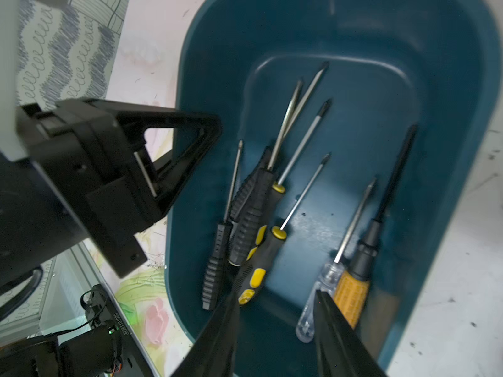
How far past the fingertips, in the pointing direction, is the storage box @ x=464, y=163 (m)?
0.018 m.
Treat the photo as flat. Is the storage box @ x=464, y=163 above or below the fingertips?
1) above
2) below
1) above
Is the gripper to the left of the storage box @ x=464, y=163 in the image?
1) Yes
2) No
1) Yes
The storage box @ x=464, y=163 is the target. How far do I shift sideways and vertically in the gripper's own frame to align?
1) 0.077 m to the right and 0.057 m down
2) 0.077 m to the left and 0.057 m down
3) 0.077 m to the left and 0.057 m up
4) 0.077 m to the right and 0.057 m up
4) 0.077 m to the right and 0.057 m up
